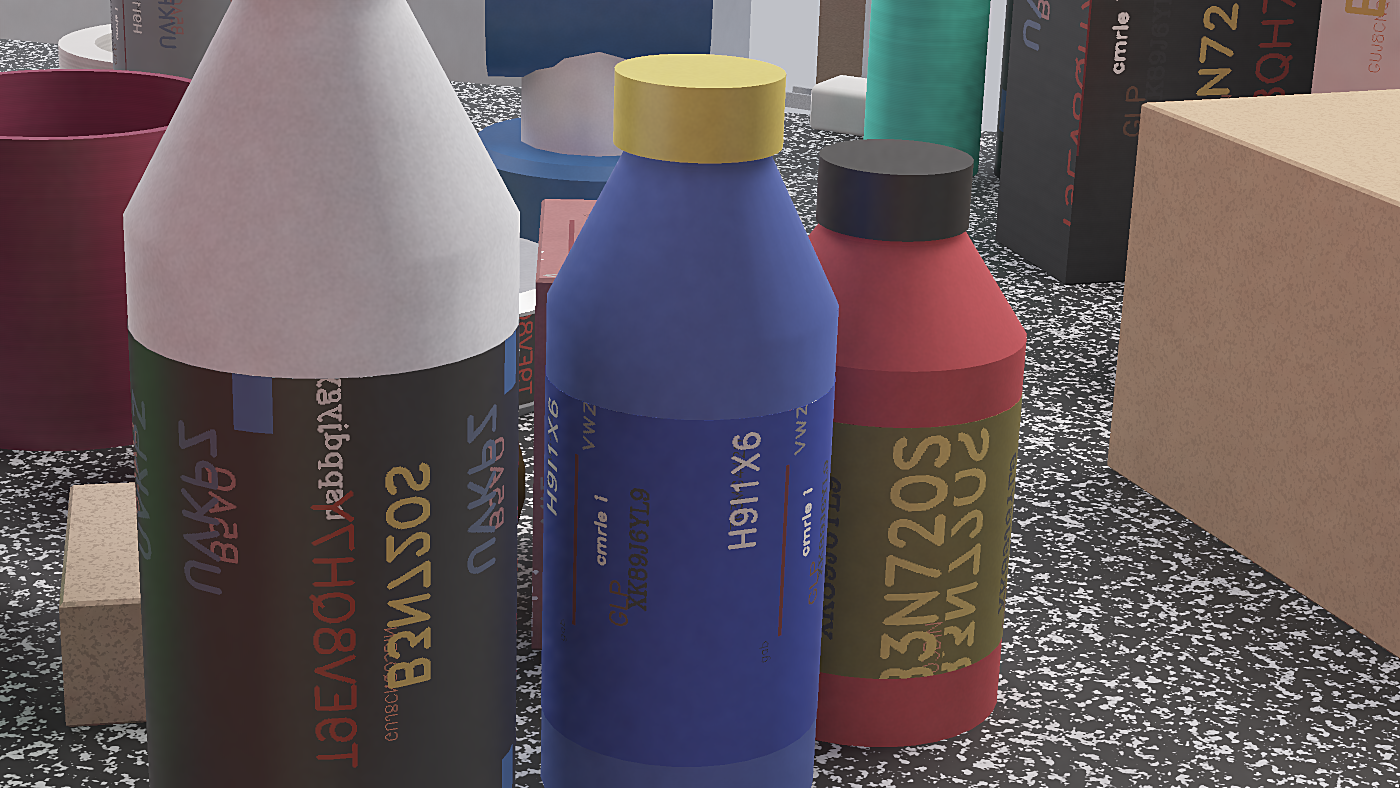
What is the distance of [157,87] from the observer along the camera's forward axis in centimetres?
66.3

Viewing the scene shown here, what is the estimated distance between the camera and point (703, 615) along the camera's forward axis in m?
0.420

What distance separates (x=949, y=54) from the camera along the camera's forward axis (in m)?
0.901

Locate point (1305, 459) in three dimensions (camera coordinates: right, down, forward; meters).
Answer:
(0.138, 0.015, 0.544)

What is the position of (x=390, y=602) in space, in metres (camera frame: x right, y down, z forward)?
(-0.048, 0.032, 0.370)

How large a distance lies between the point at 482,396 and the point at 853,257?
107 millimetres

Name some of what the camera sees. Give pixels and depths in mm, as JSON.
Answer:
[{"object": "bottle", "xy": [687, 449], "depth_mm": 410}]

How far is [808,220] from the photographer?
0.857 m

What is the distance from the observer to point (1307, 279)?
53.7 centimetres

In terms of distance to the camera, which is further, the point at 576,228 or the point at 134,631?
the point at 576,228

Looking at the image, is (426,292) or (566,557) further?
(566,557)

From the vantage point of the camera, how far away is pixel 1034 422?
2.160 feet

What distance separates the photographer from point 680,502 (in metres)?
0.413

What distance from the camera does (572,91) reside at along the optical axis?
784mm

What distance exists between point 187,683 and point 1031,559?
9.70 inches

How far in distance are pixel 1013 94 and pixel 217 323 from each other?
503mm

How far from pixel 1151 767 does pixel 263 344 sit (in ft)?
0.682

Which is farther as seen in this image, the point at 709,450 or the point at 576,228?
the point at 576,228
